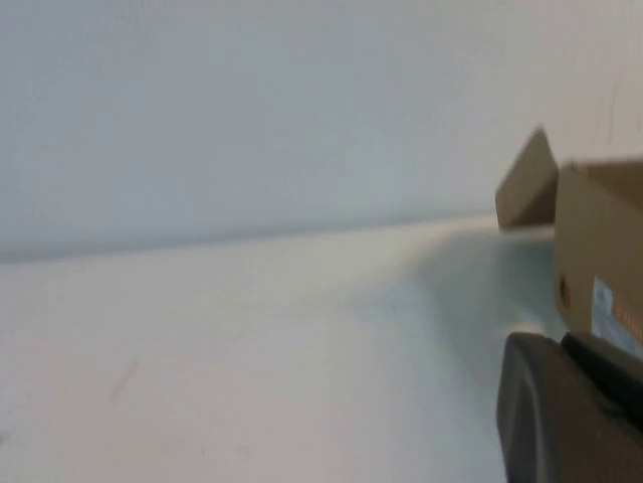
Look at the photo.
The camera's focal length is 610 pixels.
> How far is the box seen at [593, 231] from where the picture was taken?
(A) 45.3 cm
(B) 63.9 cm
(C) 22.7 cm
(D) 32.1 cm
(A) 45.3 cm
> Find the depth of point [364, 57].
(A) 33.7 cm
(B) 136.9 cm
(C) 67.9 cm
(C) 67.9 cm
> Camera distance of point [253, 369]?
(A) 15.6 cm
(B) 48.0 cm
(C) 27.4 cm
(B) 48.0 cm
> I'm trying to figure out if point [306, 89] or point [179, 319] is closer to the camera. Which?
(A) point [179, 319]
(B) point [306, 89]
(A) point [179, 319]
